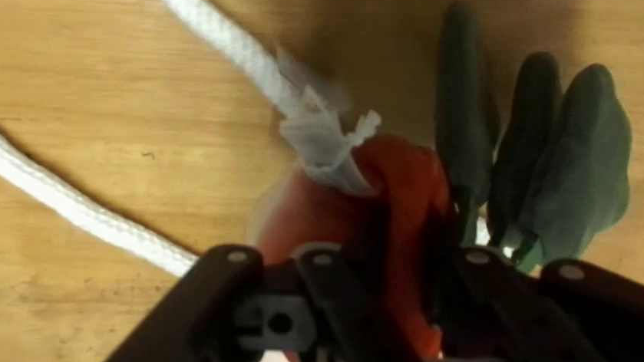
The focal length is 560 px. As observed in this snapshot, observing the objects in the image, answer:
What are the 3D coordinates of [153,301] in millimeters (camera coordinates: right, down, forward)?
(-89, 64, 297)

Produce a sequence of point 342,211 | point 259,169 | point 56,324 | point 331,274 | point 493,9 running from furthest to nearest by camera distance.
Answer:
point 56,324 > point 259,169 > point 493,9 > point 342,211 > point 331,274

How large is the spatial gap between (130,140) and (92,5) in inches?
2.40

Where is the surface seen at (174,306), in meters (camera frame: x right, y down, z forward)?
(-0.028, 0.024, 0.107)

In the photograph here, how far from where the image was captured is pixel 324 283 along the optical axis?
0.373ft

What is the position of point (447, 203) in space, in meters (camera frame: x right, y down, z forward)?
(0.036, 0.006, 0.163)

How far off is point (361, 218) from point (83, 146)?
0.156 m

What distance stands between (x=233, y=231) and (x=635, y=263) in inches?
8.22

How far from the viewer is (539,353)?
0.093 meters

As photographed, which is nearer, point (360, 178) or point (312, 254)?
point (312, 254)

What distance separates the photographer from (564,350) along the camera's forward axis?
0.306ft

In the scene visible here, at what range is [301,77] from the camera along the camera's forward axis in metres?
0.240

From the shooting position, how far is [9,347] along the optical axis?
1.004 ft

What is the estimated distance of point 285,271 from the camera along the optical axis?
0.122m

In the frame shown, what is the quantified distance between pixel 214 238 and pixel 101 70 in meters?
0.097

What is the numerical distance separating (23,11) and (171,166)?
0.293 ft

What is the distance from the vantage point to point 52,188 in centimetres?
25.7

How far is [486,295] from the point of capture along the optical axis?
0.381ft

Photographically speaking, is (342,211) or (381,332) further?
(342,211)

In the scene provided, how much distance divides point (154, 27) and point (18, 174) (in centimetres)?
9.6

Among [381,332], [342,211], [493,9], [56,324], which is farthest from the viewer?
[56,324]

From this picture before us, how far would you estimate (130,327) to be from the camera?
304 millimetres

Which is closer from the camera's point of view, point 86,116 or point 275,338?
point 275,338
